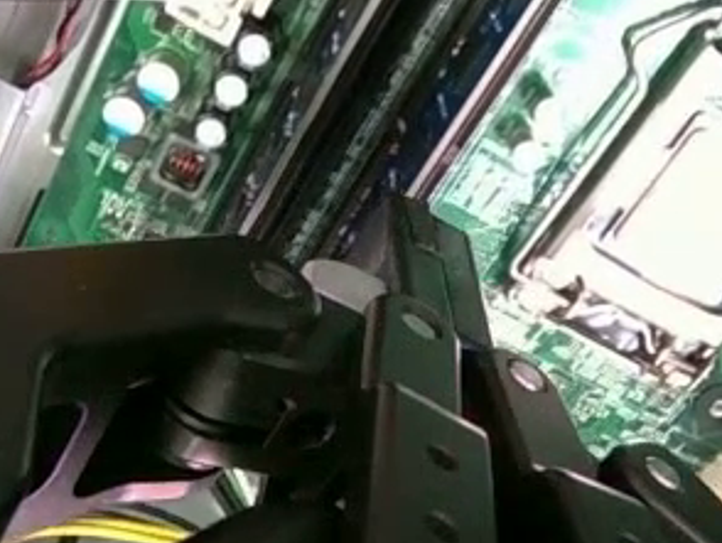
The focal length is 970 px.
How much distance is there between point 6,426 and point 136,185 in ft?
0.427

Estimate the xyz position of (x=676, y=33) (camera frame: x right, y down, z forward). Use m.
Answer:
(0.059, -0.044, 0.185)

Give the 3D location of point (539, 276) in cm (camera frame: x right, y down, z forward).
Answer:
(3.8, 0.1, 20.8)

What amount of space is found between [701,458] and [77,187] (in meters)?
0.158

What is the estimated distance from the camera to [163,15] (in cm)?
18.2

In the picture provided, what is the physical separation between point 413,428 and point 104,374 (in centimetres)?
3.1

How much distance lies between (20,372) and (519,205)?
13.8cm

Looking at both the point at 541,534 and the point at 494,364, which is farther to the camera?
the point at 494,364

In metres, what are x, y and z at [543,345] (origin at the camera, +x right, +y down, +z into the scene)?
(0.041, 0.017, 0.219)

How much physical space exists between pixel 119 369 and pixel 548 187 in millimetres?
124

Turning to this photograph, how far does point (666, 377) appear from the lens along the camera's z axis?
0.717ft

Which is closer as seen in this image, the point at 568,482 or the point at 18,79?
the point at 568,482

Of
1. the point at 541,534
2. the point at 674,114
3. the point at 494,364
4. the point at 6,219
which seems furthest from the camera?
the point at 6,219

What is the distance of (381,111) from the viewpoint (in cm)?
18.9

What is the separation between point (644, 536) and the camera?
3.74 inches

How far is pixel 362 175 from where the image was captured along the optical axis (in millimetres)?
196

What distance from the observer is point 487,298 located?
0.700 ft

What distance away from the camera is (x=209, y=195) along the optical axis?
0.196 m

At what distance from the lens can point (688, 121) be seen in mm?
189

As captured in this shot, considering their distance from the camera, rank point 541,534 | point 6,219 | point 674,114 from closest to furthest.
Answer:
point 541,534, point 674,114, point 6,219

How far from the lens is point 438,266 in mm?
147

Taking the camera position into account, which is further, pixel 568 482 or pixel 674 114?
pixel 674 114

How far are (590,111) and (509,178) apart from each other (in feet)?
0.067
